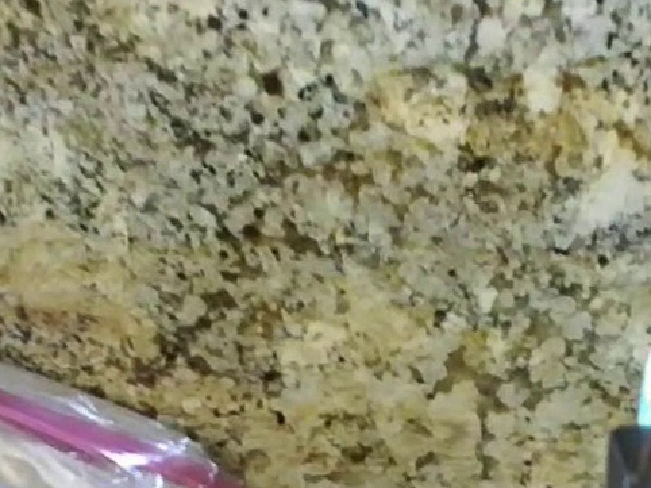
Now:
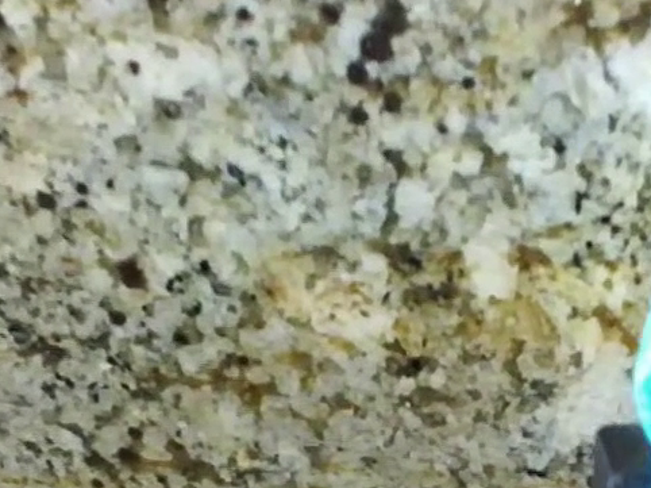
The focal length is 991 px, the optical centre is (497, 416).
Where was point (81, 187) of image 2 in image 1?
[243, 13]
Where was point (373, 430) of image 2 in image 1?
[442, 214]
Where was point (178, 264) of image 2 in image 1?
[309, 77]
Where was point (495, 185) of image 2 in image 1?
[551, 25]
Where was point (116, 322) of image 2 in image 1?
[256, 121]
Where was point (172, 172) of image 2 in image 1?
[314, 4]
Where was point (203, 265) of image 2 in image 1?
[328, 78]
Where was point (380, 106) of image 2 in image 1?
out of view
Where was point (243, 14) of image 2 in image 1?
out of view
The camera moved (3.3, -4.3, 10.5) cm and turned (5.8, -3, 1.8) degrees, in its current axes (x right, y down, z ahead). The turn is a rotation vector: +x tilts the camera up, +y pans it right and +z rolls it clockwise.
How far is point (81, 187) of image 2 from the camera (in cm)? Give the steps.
Match in image 1: (243, 13)
Lens distortion: small
With the camera's turn undone = (243, 13) rotated by (-5.8, 3, -1.8) degrees = (295, 137)
Parallax in x = 295 - 81 = 214 px
Pixels from centre = 295 - 497 = -202 px
Depth = (focal length * move right - pixels from centre * move ahead) / parallax = (991 * 3.3 - (-202) * 10.5) / 214 = (3270.3 - (-2121)) / 214 = 5391.3 / 214 = 25.2 cm
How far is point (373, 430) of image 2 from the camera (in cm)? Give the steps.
Match in image 1: (442, 214)
Lens distortion: small
With the camera's turn undone = (442, 214) rotated by (-5.8, 3, -1.8) degrees = (490, 318)
Parallax in x = 490 - 373 = 117 px
Pixels from centre = 490 - 497 = -7 px
Depth = (focal length * move right - pixels from centre * move ahead) / parallax = (991 * 3.3 - (-7) * 10.5) / 117 = (3270.3 - (-73.5)) / 117 = 3343.8 / 117 = 28.6 cm
